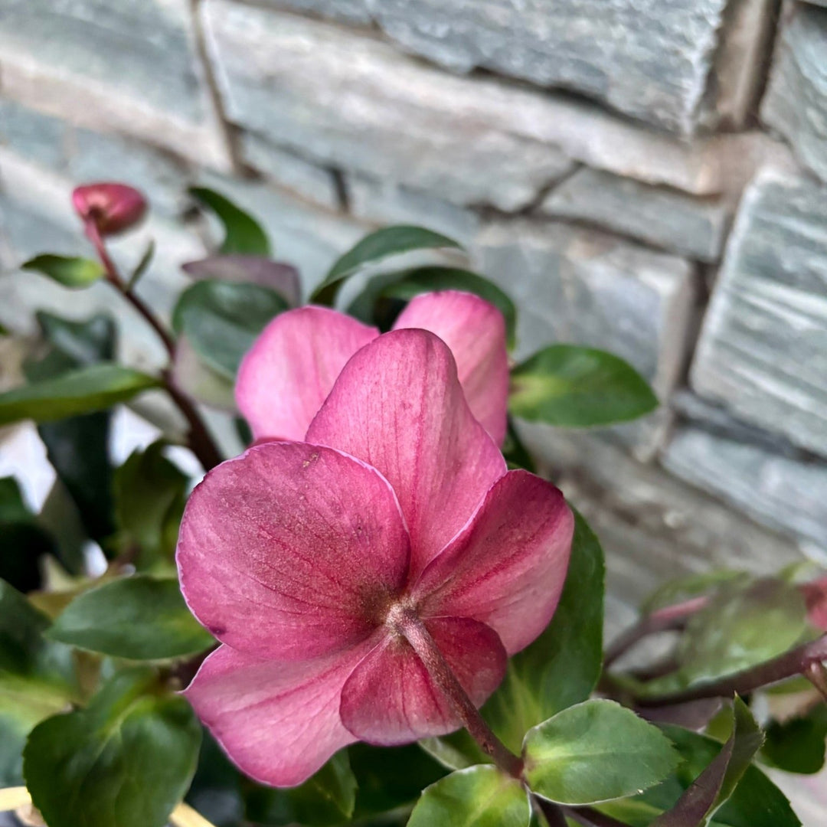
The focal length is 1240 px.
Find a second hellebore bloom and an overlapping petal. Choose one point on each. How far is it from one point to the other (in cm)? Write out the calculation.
Second hellebore bloom: at (365, 567), depth ≈ 17.7 cm
Overlapping petal: at (413, 434), depth ≈ 18.1 cm
Offset across the image ≈ 2.0 cm
Depth offset = 18.1 - 17.7 = 0.4 cm
Total distance = √(offset across the image² + depth offset²) = √(2.0² + 0.4²) = 2.0 cm
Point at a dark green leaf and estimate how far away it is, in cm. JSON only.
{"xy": [557, 649], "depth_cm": 21.9}
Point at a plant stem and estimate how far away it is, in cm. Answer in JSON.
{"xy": [183, 401], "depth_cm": 28.8}
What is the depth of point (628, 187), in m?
0.299
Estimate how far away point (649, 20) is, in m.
0.254
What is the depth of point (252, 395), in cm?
21.5
